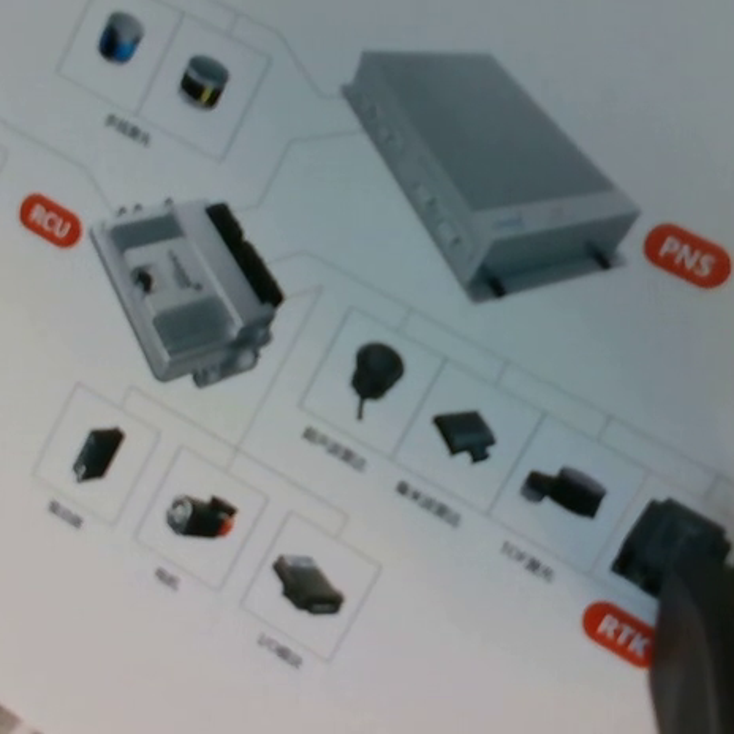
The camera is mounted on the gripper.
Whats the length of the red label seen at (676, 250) Estimated 1.1 cm.
